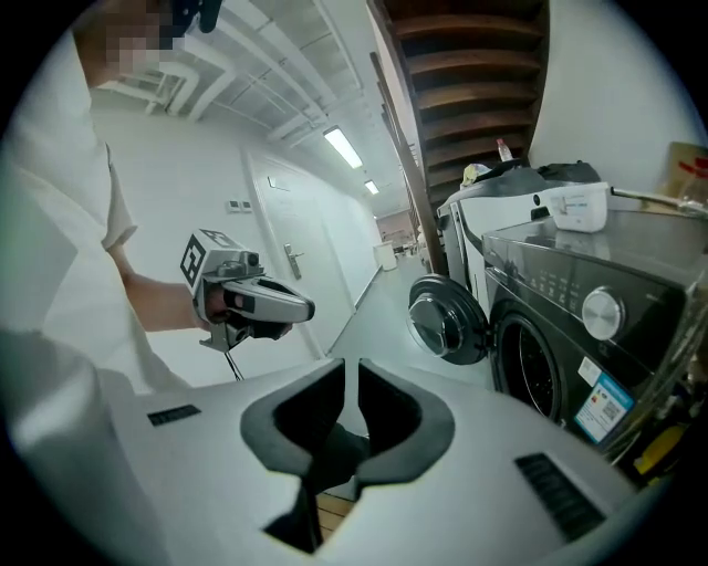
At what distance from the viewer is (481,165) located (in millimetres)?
716

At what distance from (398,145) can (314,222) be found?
135.9 centimetres

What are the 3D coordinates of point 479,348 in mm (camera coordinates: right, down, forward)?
(508, 268, 561)

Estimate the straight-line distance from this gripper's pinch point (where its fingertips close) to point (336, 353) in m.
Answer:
1.676

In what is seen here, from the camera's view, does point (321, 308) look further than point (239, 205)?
Yes

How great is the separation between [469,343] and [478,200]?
2.161ft

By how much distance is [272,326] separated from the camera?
0.213 metres

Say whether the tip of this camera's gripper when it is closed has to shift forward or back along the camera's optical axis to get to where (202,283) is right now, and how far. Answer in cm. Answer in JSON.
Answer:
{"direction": "forward", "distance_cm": 4.1}

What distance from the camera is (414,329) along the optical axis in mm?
860

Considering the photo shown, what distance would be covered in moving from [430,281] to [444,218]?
575mm

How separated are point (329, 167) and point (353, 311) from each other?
2.731 m

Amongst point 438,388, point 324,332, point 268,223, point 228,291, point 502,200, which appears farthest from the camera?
point 324,332

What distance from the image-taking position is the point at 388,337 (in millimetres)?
1626

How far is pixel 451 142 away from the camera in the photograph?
112.8 centimetres

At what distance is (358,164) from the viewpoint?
2.518 m

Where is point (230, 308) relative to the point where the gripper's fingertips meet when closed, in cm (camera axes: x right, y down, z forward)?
(-14.0, -2.2, 6.4)

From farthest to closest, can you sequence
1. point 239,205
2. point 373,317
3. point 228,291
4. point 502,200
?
point 373,317 > point 239,205 > point 502,200 > point 228,291

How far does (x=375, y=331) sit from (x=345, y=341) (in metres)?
0.354

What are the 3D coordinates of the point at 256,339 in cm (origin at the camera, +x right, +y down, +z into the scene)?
(-64.3, 37.2, 96.8)

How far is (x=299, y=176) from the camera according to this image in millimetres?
1836

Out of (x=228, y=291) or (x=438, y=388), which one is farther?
(x=228, y=291)

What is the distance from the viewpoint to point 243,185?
41.87 inches

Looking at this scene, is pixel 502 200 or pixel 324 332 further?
pixel 324 332

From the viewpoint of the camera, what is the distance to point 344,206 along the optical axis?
123.31 inches

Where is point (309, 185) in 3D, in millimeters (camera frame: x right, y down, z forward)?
(-614, -1325, 2030)

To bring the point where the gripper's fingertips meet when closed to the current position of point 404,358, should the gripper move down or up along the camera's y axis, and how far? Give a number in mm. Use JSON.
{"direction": "down", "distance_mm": 569}

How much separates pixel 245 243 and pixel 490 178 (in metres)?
1.503
